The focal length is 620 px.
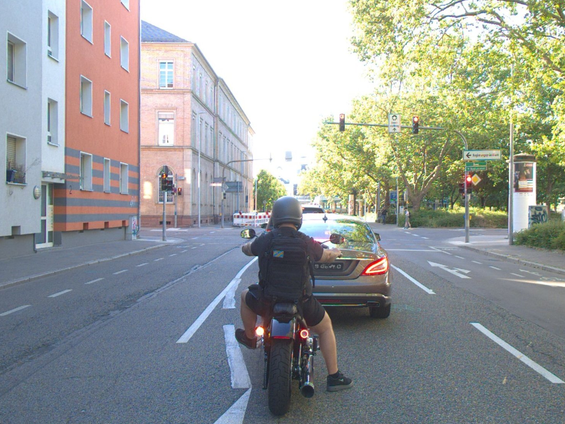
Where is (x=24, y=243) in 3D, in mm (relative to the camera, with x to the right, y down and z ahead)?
(-7834, 913, 19381)

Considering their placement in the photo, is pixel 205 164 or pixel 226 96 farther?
pixel 226 96

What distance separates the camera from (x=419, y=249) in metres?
24.7

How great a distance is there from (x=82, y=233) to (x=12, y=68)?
7219 mm

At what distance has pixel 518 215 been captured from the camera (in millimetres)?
31567

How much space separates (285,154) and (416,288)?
4023 cm

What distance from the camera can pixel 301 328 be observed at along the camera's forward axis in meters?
4.60

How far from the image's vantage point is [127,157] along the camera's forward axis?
29605 millimetres

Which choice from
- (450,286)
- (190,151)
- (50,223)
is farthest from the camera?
(190,151)

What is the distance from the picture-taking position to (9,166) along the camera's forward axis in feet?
60.3

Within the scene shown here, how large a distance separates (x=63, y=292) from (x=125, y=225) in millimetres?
17872

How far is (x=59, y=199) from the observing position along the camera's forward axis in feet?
73.3

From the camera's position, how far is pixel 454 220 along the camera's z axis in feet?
170

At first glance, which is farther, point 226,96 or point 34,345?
point 226,96

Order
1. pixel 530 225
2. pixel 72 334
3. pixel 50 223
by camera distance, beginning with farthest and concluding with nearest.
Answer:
pixel 530 225, pixel 50 223, pixel 72 334

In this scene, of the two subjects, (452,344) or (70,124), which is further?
(70,124)

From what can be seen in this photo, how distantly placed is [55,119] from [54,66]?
170 centimetres

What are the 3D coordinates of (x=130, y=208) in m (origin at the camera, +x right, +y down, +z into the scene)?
(-7.27, -0.15, 30.28)

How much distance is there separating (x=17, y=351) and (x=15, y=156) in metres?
13.3

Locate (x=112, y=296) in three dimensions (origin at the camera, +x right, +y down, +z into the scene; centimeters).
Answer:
(-309, 146, 1152)

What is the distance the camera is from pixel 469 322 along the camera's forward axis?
8511 millimetres

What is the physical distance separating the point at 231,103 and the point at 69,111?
4983cm

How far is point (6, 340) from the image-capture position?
7.73 metres
